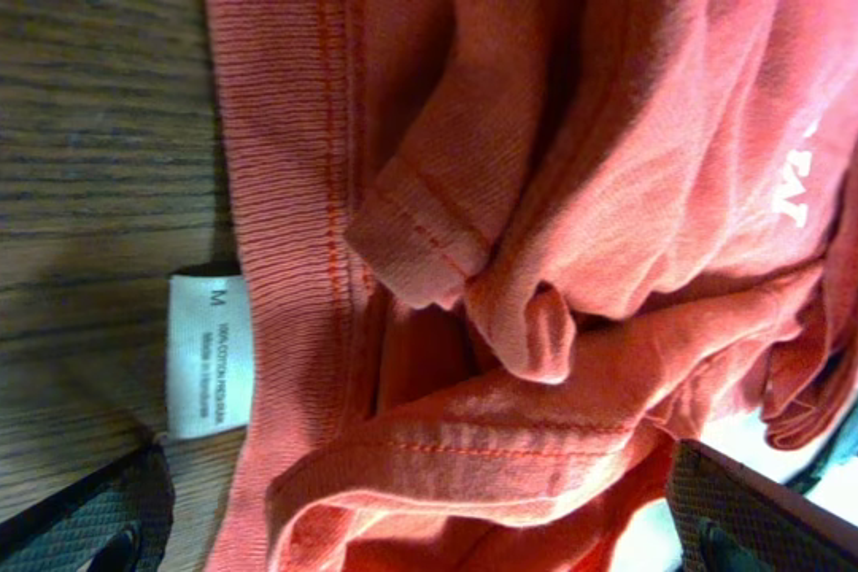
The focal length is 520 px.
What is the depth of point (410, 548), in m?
0.138
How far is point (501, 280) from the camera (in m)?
0.083
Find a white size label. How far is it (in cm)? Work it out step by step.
Location: (207, 358)
Endpoints: (167, 350), (253, 350)
Apparent size = 253 - 167 = 86 px
Real size ≈ 1.4 cm
Depth = focal length × real size / apparent size = 520 × 1.4 / 86 = 8.5 cm
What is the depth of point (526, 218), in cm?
7.9
